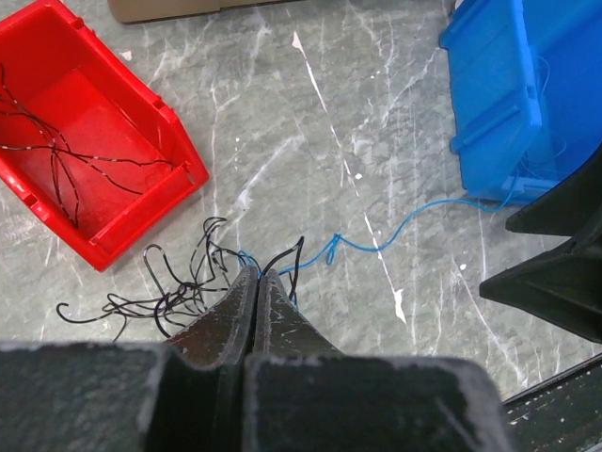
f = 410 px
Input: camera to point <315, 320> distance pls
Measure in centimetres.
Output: Close to 37.3 cm.
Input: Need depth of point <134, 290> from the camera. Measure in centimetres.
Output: 33.8 cm or so.
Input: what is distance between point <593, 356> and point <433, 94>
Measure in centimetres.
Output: Estimated: 33.0 cm.
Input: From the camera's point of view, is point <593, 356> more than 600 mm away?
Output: No
